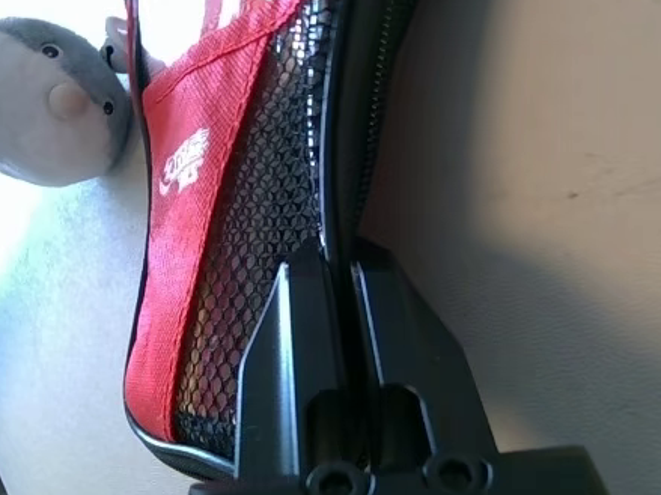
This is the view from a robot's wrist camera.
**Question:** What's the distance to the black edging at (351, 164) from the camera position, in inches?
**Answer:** 4.8 inches

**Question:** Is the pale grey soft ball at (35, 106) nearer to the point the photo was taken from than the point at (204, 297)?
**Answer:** No

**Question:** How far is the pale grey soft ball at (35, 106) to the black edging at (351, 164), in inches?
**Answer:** 7.3 inches

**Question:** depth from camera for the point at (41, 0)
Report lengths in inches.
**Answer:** 15.2 inches

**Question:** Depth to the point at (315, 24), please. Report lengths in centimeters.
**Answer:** 12.6 centimeters

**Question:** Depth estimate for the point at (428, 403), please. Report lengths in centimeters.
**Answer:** 8.4 centimeters

